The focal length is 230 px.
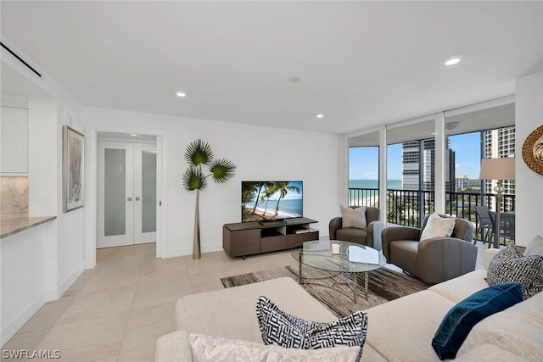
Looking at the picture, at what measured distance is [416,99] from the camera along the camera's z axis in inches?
119

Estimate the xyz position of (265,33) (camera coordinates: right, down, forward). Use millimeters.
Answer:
(-45, -1052, 1657)

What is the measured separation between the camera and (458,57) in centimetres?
195

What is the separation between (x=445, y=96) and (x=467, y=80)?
45 centimetres

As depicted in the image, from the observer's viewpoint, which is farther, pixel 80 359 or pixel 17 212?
pixel 17 212

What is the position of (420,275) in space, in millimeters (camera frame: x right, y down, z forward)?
(1768, 1129, 2762)

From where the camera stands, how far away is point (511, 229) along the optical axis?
3.33 meters

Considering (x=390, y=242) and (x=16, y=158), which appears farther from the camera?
(x=390, y=242)

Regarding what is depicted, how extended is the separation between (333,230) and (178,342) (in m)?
3.62

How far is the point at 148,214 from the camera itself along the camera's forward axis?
4664mm

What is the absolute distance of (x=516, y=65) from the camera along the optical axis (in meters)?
2.12

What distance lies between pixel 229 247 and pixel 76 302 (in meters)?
1.87

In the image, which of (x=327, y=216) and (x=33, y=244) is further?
(x=327, y=216)

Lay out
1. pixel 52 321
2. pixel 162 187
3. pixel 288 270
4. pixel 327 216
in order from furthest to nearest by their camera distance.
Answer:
pixel 327 216 → pixel 162 187 → pixel 288 270 → pixel 52 321

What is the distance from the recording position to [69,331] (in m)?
1.98

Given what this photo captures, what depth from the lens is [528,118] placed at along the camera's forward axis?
233cm

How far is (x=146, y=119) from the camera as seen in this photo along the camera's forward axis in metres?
3.72

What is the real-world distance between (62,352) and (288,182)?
355cm

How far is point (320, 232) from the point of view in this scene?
5320 mm

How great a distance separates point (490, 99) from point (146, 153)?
5.57 m

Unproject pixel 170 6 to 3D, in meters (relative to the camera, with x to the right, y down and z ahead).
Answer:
(-0.61, -1.06, 1.41)

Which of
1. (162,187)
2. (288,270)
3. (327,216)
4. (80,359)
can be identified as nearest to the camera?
(80,359)

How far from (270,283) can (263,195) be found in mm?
2457
